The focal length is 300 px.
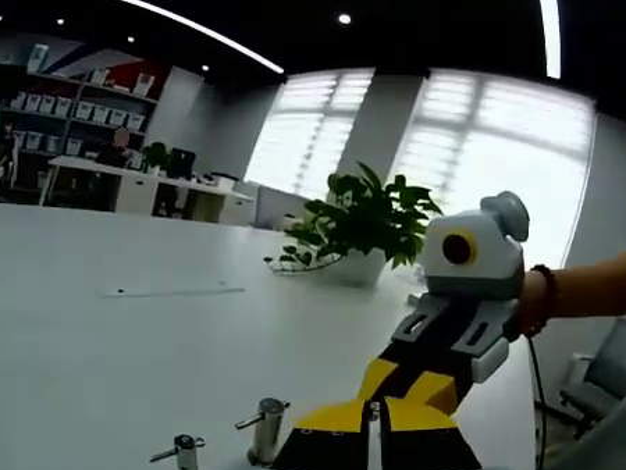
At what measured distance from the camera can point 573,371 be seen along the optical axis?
3.708 feet

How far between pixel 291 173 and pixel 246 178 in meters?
1.067

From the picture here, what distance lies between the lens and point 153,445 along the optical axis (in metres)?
0.167

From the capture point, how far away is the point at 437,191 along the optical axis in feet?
8.382

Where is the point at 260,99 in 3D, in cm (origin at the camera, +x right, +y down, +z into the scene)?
(-102.2, -244.9, 490.4)

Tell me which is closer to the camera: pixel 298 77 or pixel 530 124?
pixel 530 124

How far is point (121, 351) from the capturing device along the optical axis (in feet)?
0.869

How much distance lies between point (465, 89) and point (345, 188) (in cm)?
253.0

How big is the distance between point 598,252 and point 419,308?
2498 mm

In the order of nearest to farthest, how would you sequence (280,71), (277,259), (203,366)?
1. (203,366)
2. (277,259)
3. (280,71)

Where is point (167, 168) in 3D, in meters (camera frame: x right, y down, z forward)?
(-1.850, -0.858, 3.336)

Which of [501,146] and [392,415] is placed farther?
[501,146]

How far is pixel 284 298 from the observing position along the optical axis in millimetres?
597

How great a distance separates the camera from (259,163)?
4.562 meters

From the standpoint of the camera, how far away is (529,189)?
198.8cm

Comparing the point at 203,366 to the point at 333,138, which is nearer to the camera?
the point at 203,366

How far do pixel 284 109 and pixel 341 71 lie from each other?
112.6 cm

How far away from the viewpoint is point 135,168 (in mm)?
3175

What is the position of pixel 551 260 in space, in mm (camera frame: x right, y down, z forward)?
(1884, 154, 1786)

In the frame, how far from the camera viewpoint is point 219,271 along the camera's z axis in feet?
2.086

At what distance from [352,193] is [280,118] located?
13.129 feet

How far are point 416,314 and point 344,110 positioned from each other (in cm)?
377.3

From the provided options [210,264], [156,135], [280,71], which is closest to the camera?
[210,264]
